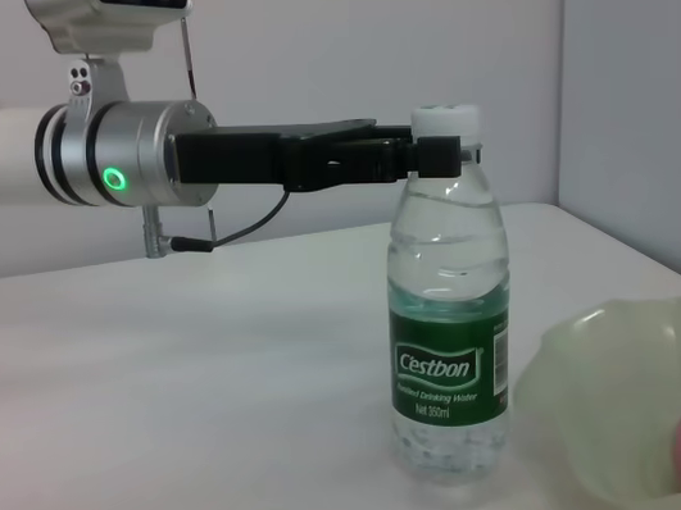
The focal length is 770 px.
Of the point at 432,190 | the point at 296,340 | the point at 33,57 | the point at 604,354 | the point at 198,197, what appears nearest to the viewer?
the point at 432,190

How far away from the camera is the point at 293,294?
653 mm

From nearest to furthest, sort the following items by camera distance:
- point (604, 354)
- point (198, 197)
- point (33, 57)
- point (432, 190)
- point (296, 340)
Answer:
point (432, 190) < point (198, 197) < point (604, 354) < point (296, 340) < point (33, 57)

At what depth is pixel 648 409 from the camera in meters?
0.445

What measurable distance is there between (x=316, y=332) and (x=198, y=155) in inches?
9.47

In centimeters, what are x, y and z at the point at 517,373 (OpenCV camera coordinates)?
(11.7, 7.9, 51.2)

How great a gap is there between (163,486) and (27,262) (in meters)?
0.400

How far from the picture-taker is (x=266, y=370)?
53.5cm

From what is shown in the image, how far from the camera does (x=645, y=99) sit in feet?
2.193

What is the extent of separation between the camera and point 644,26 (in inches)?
25.82

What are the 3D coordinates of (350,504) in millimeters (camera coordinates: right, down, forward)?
(5, 129, 400)

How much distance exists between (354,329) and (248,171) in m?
0.244

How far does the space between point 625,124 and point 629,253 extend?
117 mm

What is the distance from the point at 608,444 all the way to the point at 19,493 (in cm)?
32.0

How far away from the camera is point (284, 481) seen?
422mm

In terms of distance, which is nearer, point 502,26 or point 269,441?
point 269,441

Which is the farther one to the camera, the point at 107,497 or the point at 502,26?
the point at 502,26

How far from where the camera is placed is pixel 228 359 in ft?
1.809

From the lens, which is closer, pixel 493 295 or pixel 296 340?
pixel 493 295

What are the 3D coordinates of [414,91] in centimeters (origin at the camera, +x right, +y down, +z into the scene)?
(7.4, -16.2, 77.3)

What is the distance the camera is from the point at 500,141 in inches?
31.90

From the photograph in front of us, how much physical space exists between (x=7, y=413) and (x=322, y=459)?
214 millimetres

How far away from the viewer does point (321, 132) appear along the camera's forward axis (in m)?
0.356
